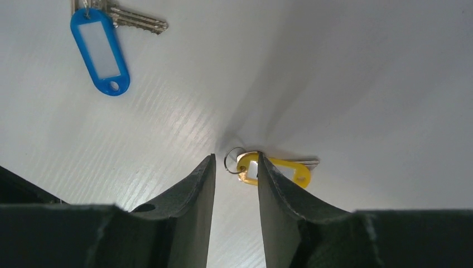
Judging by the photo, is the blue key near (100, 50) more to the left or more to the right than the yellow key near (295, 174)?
Left.
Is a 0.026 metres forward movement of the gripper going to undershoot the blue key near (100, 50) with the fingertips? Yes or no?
Yes.
